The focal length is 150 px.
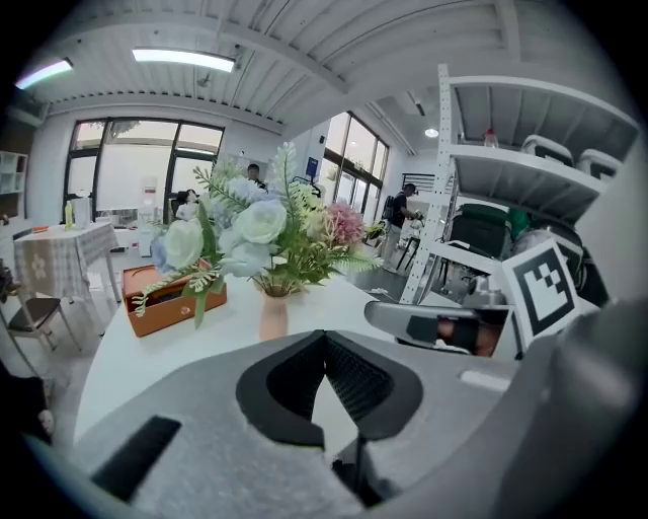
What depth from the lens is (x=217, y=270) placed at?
0.126 m

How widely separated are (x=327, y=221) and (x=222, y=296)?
34.6cm

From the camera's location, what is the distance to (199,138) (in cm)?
188.6

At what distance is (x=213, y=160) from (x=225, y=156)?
0.272m

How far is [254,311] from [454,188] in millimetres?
1313

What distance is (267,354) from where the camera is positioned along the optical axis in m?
0.068

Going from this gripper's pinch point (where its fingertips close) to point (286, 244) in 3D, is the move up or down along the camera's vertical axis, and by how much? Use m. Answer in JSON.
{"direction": "up", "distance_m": 0.068}

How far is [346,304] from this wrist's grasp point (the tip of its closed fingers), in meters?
0.410

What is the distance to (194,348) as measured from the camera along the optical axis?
8.47 inches

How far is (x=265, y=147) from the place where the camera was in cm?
262.5

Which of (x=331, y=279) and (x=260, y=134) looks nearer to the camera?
(x=331, y=279)

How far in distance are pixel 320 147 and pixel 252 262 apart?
4.316 metres

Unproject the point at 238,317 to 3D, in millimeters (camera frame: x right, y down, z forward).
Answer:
(-209, 148, 332)

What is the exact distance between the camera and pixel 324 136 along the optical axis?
335.8 centimetres

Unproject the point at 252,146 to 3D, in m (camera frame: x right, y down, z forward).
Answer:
(-1.398, -2.173, 2.455)

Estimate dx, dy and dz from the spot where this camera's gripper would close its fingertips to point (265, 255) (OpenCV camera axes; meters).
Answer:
(-0.065, -0.055, 0.035)

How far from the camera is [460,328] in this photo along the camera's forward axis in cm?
8.7

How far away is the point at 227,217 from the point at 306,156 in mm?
3957

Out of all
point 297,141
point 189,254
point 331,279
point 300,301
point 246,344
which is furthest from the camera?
point 297,141

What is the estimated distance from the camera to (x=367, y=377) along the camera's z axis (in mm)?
63

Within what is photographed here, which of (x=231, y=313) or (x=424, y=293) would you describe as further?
(x=424, y=293)

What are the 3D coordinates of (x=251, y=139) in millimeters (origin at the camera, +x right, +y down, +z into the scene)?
(-1415, -2307, 2392)

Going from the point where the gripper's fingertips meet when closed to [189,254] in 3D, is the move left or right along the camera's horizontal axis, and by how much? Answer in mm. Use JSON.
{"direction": "left", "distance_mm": 123}

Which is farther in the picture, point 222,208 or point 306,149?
point 306,149

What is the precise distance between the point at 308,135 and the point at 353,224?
411.2cm

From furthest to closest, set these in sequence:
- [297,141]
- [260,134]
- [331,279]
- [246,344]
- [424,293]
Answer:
[297,141]
[260,134]
[424,293]
[331,279]
[246,344]

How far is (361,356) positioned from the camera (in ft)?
0.222
